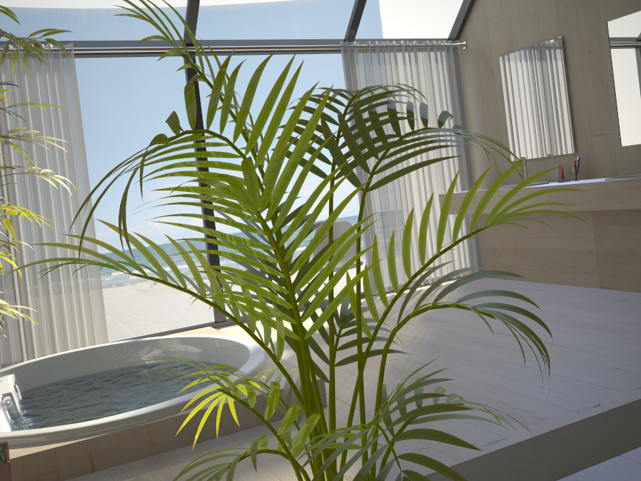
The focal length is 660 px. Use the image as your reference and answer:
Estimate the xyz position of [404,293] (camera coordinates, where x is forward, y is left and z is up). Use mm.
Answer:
(5452, -687, -435)

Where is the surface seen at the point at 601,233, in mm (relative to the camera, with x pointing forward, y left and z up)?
(4645, -1963, 55)

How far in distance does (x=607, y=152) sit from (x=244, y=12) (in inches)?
479

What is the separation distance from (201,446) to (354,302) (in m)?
1.63

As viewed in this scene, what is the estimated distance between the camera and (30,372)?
3.70 meters

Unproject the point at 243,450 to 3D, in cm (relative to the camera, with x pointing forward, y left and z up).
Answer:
(248, 29, -78)

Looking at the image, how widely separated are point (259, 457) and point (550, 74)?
12.5 ft

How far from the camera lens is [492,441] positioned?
7.62 feet

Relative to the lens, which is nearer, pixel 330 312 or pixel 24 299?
pixel 330 312

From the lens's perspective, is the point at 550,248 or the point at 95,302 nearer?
the point at 95,302

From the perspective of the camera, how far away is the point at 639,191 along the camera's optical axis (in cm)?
387

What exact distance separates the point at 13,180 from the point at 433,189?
10.9 ft

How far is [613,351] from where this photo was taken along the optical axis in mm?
3199

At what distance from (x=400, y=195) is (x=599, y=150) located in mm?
1555

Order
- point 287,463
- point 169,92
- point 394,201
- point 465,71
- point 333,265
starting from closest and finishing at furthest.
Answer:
point 333,265
point 287,463
point 394,201
point 465,71
point 169,92

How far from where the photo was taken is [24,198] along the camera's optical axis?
4.18 metres

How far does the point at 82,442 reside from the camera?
2418 mm

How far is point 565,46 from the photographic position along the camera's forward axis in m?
4.82

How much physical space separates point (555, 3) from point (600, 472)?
11.9 ft

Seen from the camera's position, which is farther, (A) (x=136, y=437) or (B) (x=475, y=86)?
(B) (x=475, y=86)

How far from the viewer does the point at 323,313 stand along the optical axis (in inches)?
42.7

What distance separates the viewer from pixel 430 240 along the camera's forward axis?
18.4 ft

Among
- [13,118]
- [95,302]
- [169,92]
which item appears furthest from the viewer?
[169,92]
